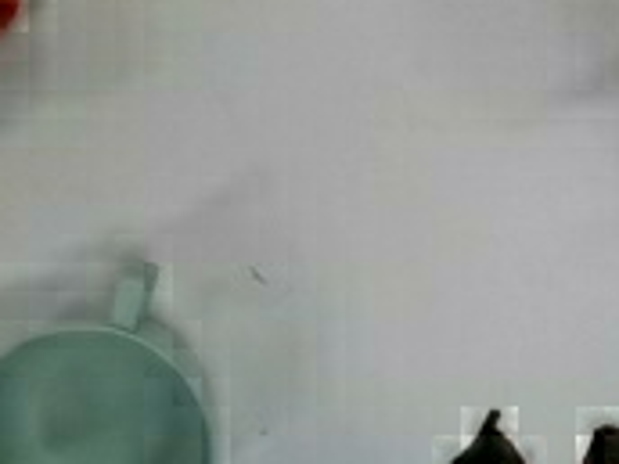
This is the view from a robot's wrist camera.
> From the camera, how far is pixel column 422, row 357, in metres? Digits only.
0.431
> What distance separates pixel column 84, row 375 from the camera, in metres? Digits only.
0.436
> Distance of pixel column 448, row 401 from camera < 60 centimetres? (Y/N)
Y.
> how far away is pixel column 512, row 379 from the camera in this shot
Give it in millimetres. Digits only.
428
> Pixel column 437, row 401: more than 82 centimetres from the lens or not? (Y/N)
N.
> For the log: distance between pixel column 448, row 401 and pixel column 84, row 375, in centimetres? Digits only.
14.4
